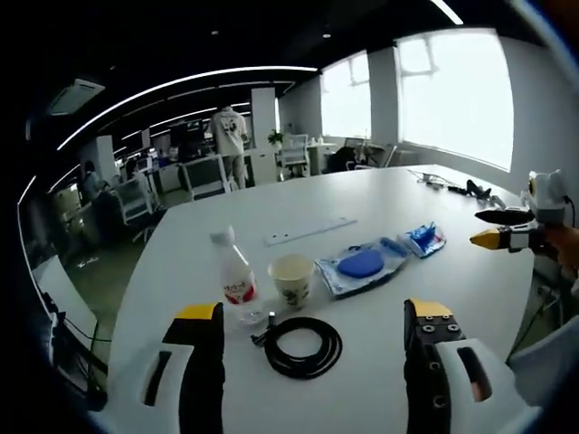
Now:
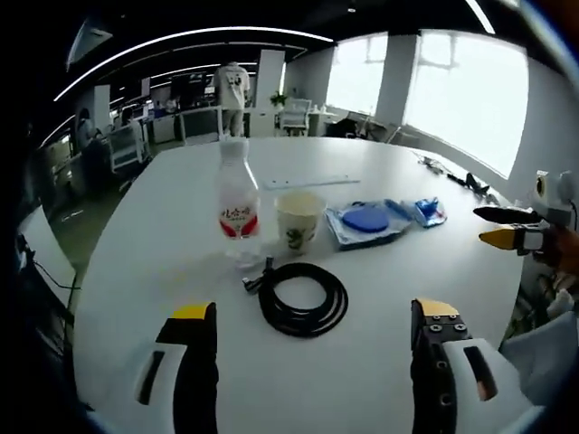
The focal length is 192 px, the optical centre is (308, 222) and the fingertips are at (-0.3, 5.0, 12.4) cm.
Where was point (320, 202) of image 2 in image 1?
[308, 263]
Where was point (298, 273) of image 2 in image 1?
[297, 326]
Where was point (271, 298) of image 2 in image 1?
[274, 350]
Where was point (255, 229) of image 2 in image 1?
[254, 296]
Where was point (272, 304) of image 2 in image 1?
[276, 354]
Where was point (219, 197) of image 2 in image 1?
[220, 272]
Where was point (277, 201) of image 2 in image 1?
[270, 268]
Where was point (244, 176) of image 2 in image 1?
[236, 258]
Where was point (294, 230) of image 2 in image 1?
[288, 291]
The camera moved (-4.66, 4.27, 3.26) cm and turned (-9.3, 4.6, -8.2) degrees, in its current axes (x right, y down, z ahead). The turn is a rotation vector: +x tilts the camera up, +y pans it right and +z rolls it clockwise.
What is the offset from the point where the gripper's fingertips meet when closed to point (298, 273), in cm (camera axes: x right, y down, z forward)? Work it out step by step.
Match in image 1: (297, 326)
Lens distortion: too large to triangulate
Depth ≈ 26.5 cm
Right of the camera ≈ -1.4 cm
Down from the camera ≈ 7.2 cm
From the fingertips = (right, down, depth) - fingertips = (-1.4, 7.2, 26.5) - (-0.3, 5.0, 12.4) = (-1.1, 2.2, 14.1) cm
Would closing now pinch that exact spot? no
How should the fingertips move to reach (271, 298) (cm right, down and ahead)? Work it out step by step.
Match in image 1: (274, 350)
Lens distortion: too large to triangulate
Depth ≈ 21.9 cm
Right of the camera ≈ -4.5 cm
Down from the camera ≈ 9.3 cm
From the fingertips = (right, down, depth) - fingertips = (-4.5, 9.3, 21.9) - (-0.3, 5.0, 12.4) = (-4.2, 4.3, 9.5) cm
Would closing now pinch that exact spot? no
